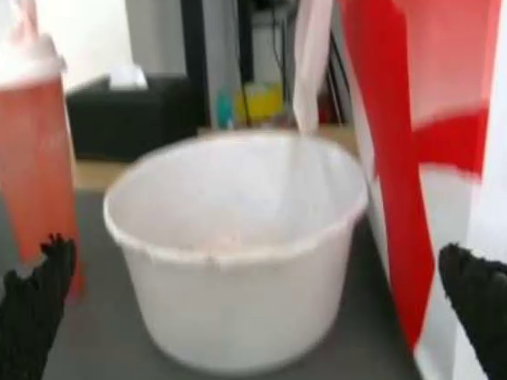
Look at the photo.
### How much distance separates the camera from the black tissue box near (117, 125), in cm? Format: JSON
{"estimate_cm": 75.9}

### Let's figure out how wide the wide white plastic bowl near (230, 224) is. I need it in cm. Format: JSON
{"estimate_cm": 19.5}

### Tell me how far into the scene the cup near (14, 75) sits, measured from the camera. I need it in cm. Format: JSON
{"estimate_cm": 37.2}

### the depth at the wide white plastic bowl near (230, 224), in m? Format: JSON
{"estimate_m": 0.512}

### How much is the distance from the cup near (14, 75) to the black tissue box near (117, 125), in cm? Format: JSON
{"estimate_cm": 39.0}

